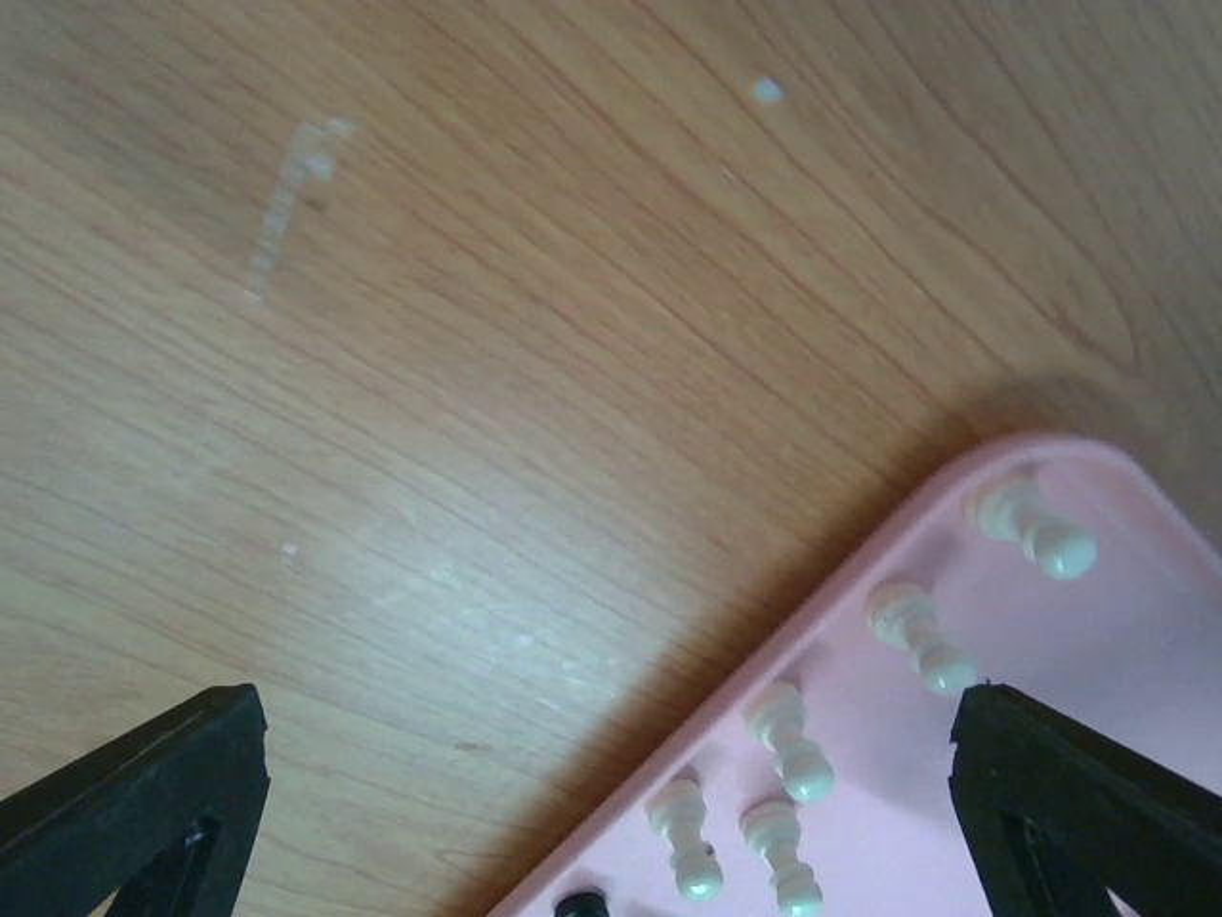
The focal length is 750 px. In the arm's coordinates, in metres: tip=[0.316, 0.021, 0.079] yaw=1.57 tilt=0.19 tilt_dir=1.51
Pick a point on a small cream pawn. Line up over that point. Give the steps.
Small cream pawn: pixel (676, 810)
Spot straight below the gripper: (549, 492)
Error right in the picture ≈ 0.028 m
Error up in the picture ≈ -0.088 m
Picture right, in the arm's axes = (cos(yaw), sin(yaw)) = (cos(1.57), sin(1.57)) = (0.001, 1.000)
Picture up, in the arm's axes = (-sin(yaw), cos(yaw)) = (-1.000, 0.001)
Move = error right × picture right + error up × picture up = 0.028 × (0.001, 1.000) + (-0.088) × (-1.000, 0.001) = (0.088, 0.028) m
Goal = tip + move = (0.316, 0.021) + (0.088, 0.028) = (0.404, 0.049) m
Distance to move = √(0.088² + 0.028²) = 0.092 m
Lined up already (within 0.02 m)? 0.092 ≥ 0.02, so no
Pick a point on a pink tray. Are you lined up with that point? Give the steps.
Pink tray: pixel (1117, 648)
Spot straight below the gripper: (549, 492)
Error right in the picture ≈ 0.155 m
Error up in the picture ≈ -0.062 m
Picture right, in the arm's axes = (cos(yaw), sin(yaw)) = (cos(1.57), sin(1.57)) = (0.001, 1.000)
Picture up, in the arm's axes = (-sin(yaw), cos(yaw)) = (-1.000, 0.001)
Move = error right × picture right + error up × picture up = 0.155 × (0.001, 1.000) + (-0.062) × (-1.000, 0.001) = (0.062, 0.155) m
Goal = tip + move = (0.316, 0.021) + (0.062, 0.155) = (0.378, 0.176) m
Distance to move = √(0.062² + 0.155²) = 0.167 m
Lined up (within 0.02 m)? 0.167 ≥ 0.02, so no
